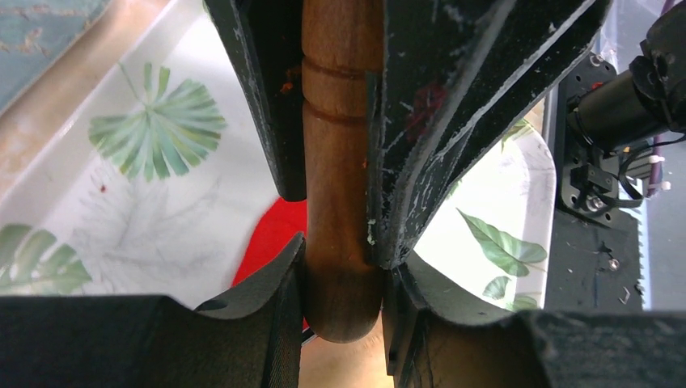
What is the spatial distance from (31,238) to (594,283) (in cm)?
38.4

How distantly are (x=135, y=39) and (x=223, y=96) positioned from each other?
65mm

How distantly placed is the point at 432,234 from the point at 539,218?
0.100 metres

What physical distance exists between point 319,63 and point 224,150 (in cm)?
15.3

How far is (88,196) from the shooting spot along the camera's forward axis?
0.592ft

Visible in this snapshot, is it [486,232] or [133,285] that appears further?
[486,232]

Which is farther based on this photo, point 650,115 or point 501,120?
point 650,115

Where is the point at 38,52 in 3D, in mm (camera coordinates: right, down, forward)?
(-173, -79, 192)

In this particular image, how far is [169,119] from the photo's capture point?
0.677 ft

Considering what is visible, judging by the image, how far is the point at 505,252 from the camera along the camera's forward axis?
0.267 metres

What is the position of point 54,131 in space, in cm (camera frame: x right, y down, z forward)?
(-16.0, -3.4, 18.8)

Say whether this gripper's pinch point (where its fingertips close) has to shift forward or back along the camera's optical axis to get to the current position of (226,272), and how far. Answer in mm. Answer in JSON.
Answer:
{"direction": "forward", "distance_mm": 43}

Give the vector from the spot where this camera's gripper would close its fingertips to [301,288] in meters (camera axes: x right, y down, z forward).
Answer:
(-0.016, 0.013, -0.031)

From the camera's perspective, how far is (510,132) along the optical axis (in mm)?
305

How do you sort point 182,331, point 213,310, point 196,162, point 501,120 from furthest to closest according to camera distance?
point 196,162, point 501,120, point 213,310, point 182,331

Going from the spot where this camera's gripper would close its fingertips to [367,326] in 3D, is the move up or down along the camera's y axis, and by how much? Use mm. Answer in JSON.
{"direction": "down", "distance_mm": 27}

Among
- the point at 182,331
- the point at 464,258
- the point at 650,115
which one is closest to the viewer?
the point at 182,331

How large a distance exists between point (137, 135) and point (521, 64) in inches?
7.92

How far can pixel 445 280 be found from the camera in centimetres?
9.4

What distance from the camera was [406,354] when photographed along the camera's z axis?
0.089m

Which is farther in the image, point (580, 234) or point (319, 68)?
point (580, 234)

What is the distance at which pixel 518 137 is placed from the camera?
305mm

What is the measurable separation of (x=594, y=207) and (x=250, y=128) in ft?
0.970

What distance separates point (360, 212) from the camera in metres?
0.097

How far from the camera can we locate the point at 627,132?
298 millimetres

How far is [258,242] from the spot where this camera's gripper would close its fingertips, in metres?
0.075

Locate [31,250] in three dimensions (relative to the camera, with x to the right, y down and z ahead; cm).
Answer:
(-15.2, 2.7, 16.6)
